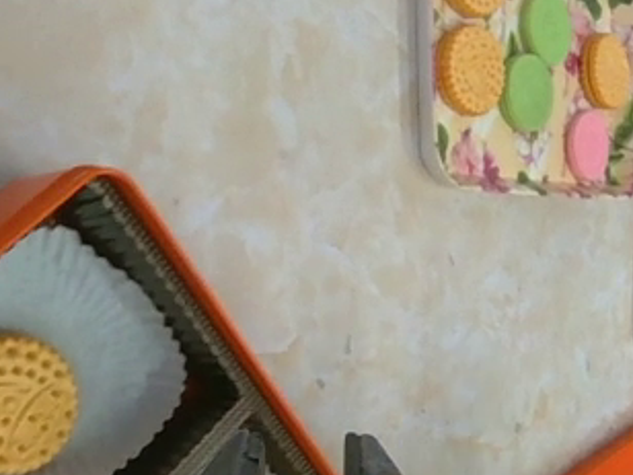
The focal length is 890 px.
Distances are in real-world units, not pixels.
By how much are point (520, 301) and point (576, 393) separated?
8.8 centimetres

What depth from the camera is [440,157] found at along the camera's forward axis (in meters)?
0.490

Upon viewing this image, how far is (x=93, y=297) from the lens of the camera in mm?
325

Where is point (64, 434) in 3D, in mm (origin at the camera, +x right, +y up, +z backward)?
(-90, -71, -311)

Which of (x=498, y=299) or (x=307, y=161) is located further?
(x=498, y=299)

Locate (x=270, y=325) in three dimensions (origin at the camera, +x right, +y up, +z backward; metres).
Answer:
(-0.021, -0.041, -0.405)

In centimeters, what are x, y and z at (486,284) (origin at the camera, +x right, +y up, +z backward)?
(9.8, -2.8, -51.6)

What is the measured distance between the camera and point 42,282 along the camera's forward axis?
313 mm

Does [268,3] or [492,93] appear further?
[492,93]

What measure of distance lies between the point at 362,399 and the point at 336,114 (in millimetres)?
141

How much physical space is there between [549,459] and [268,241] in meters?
0.265

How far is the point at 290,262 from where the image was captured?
41.6 cm

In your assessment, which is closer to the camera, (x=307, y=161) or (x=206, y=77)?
(x=206, y=77)

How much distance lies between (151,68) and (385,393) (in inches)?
7.83

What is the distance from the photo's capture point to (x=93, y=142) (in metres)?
0.351

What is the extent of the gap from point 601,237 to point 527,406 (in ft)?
0.444

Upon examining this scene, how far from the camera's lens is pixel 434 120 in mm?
470

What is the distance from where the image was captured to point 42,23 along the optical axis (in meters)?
0.340

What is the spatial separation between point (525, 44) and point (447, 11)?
2.69 inches

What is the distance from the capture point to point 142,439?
33.7 centimetres

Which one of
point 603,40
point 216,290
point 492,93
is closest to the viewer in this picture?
point 216,290

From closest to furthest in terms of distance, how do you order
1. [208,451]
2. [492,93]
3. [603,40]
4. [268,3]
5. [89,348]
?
1. [89,348]
2. [208,451]
3. [268,3]
4. [492,93]
5. [603,40]

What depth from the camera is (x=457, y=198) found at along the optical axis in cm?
49.8
